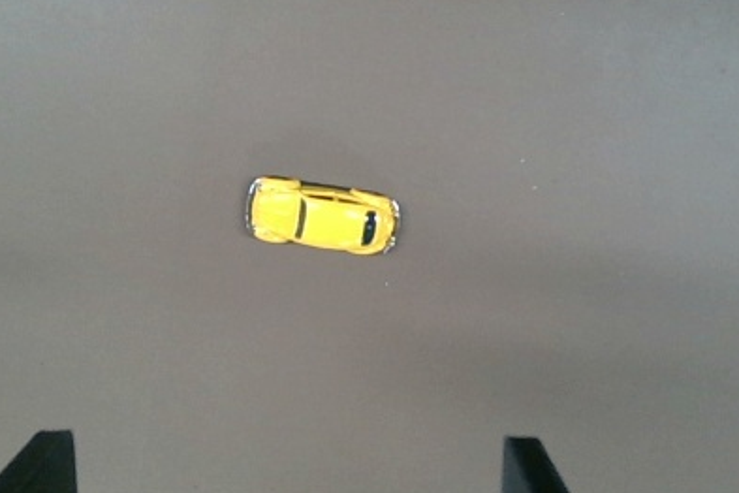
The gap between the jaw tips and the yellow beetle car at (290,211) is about 36.2 centimetres.
